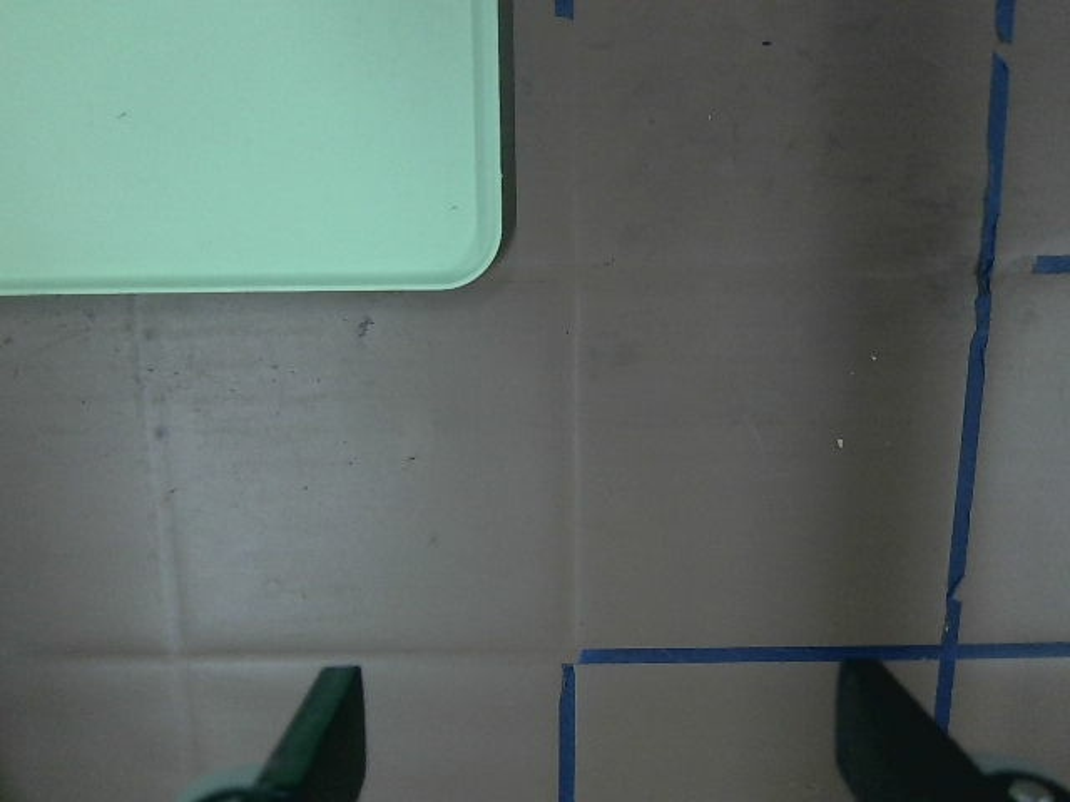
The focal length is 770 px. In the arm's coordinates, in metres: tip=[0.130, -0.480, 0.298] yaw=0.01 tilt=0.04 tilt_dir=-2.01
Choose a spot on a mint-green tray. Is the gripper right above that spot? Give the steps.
Mint-green tray: pixel (198, 146)
Spot straight below the gripper: (569, 436)
Offset right in the picture ≈ -0.201 m
Offset up in the picture ≈ 0.166 m
Picture right, in the arm's axes = (cos(yaw), sin(yaw)) = (cos(0.01), sin(0.01)) = (1.000, 0.010)
Picture up, in the arm's axes = (-sin(yaw), cos(yaw)) = (-0.010, 1.000)
Move = offset right × picture right + offset up × picture up = -0.201 × (1.000, 0.010) + 0.166 × (-0.010, 1.000) = (-0.203, 0.164) m
Target = tip + move = (0.130, -0.480) + (-0.203, 0.164) = (-0.073, -0.316) m
Length of the move = √((-0.203)² + 0.164²) = 0.261 m
Lined up (within 0.02 m)? 0.261 ≥ 0.02, so no
